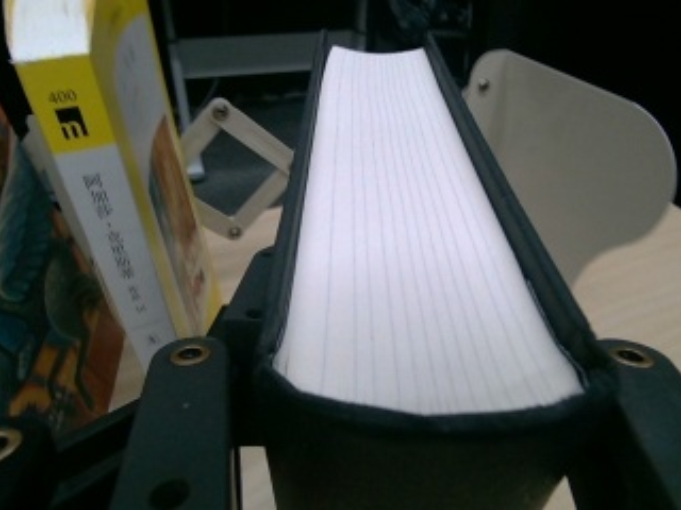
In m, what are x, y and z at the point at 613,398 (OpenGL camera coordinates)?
(0.037, -0.020, -0.062)

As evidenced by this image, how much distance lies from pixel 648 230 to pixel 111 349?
31.4cm

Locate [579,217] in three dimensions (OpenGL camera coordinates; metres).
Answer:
(0.139, 0.022, -0.267)

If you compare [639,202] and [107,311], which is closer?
[639,202]

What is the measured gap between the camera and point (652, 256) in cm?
41.4

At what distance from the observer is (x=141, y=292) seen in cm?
13.4

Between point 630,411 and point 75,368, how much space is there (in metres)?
0.255

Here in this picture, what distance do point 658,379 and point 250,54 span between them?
199.4cm

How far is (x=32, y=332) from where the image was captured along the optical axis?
0.209 metres

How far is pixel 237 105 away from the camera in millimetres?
2185

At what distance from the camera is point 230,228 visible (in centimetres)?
30.2

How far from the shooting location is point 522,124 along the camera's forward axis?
294 mm

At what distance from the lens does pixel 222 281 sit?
365 mm

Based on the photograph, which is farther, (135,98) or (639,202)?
(639,202)

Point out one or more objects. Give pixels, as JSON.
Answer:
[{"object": "black book", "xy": [413, 245]}]

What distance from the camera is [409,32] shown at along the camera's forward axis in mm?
1872

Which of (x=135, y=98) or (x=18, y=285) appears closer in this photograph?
(x=135, y=98)
